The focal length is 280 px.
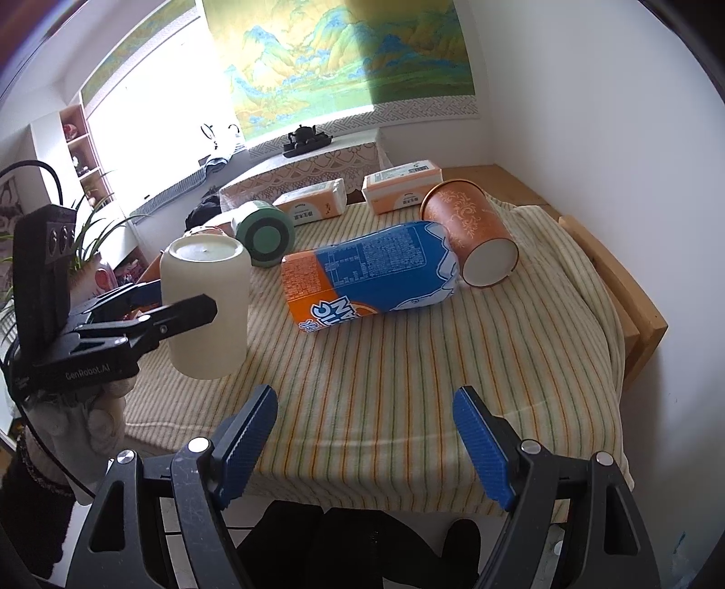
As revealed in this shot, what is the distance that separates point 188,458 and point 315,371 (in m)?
0.145

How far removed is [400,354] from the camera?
19.8 cm

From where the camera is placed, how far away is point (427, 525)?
2.099 ft

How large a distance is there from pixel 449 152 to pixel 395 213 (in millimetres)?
1498

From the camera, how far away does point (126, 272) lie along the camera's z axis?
1.905 m

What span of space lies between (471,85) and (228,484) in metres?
1.915

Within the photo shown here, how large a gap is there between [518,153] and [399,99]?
75.4 centimetres

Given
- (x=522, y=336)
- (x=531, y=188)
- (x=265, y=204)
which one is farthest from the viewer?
(x=531, y=188)

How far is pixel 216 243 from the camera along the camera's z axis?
0.618 ft

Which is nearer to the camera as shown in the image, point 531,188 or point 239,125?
point 531,188

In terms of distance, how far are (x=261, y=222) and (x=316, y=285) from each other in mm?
170

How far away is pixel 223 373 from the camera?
198mm

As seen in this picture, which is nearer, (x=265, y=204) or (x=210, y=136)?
(x=265, y=204)

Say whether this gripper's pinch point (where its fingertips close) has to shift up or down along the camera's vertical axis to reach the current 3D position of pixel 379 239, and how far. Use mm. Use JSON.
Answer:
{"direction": "up", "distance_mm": 90}

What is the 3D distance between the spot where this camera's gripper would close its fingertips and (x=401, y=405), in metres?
0.050

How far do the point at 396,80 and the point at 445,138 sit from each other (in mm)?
479

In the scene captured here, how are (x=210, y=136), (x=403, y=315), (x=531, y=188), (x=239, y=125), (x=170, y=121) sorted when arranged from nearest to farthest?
1. (x=403, y=315)
2. (x=531, y=188)
3. (x=239, y=125)
4. (x=170, y=121)
5. (x=210, y=136)

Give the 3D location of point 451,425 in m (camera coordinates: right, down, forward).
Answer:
(0.051, 0.066, 0.149)

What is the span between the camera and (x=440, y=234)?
191 mm

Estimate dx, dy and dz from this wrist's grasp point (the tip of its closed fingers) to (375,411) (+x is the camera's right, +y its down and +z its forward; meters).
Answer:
(0.006, 0.025, 0.040)

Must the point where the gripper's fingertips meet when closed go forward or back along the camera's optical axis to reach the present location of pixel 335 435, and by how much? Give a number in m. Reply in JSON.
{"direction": "forward", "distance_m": 0.033}

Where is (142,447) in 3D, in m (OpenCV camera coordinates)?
(-0.217, 0.131, 0.183)

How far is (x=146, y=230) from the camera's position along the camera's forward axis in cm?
194.3

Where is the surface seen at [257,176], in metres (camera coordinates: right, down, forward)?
(-0.445, -0.574, 1.003)

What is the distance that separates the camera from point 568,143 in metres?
0.691

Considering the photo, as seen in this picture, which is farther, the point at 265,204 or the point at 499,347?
the point at 265,204

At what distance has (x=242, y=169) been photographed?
1.611 metres
